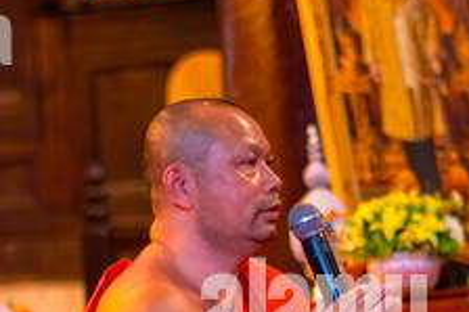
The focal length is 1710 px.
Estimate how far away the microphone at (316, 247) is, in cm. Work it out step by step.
Edge pixels: (297, 203), (340, 297)
Real size parallel to the image plane ~ 16.5 cm
Size in the image = sqrt((340 - 297)**2 + (297 - 203)**2) = 103 px
Distance = focal length * real size / size in the image = 1710 * 16.5 / 103 = 273.9 cm
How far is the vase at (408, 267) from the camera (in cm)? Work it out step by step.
Edge pixels: (366, 265), (441, 271)
Real size parallel to the image plane ~ 20.8 cm
Size in the image = sqrt((441 - 366)**2 + (271 - 265)**2) = 75 px
Distance = focal length * real size / size in the image = 1710 * 20.8 / 75 = 474.2 cm
